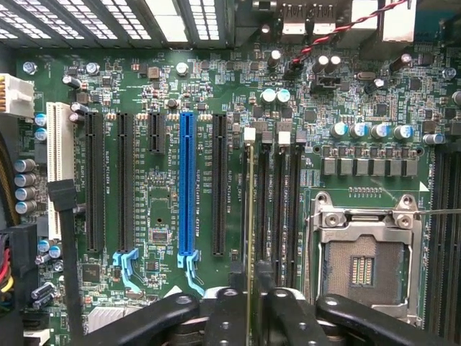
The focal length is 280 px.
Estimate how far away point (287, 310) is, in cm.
9.1
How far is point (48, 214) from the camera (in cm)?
19.1
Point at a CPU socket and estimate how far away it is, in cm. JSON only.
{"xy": [364, 267], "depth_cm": 18.7}
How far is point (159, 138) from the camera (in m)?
0.178
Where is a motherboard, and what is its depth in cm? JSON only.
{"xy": [165, 86], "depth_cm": 18.5}
